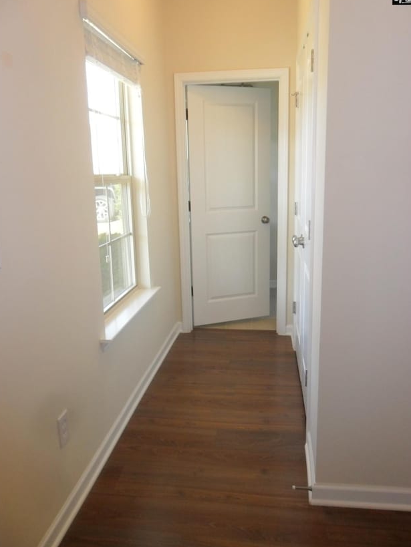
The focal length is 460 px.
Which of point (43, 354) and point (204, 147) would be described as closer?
point (43, 354)

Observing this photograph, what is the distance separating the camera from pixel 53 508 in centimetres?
171

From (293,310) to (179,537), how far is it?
2337 mm

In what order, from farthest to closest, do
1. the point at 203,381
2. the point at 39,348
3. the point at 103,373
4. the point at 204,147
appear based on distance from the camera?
the point at 204,147, the point at 203,381, the point at 103,373, the point at 39,348

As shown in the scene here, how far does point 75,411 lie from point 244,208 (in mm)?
2519

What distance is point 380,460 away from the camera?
73.6 inches

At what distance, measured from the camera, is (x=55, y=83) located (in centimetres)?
175

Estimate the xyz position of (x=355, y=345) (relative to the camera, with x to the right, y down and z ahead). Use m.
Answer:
(0.58, 0.28, 1.80)

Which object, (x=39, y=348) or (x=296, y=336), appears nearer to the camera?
(x=39, y=348)

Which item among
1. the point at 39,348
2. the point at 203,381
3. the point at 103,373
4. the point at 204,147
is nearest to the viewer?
the point at 39,348

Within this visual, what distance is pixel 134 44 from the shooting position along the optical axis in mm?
2754

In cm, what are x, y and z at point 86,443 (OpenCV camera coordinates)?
(-53, 75, 205)

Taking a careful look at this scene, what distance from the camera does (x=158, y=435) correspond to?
2.45 m

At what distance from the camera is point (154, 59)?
324 centimetres

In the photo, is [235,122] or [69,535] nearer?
[69,535]

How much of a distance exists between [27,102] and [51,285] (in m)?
0.63

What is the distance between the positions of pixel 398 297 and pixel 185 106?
2.56m

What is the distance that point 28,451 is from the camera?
1.55m

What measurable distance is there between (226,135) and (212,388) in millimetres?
2060

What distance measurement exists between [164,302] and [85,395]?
1.58 metres

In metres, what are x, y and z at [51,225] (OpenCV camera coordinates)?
(-0.57, -0.18, 1.70)

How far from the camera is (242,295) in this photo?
4187mm

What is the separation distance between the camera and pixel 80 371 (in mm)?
1971
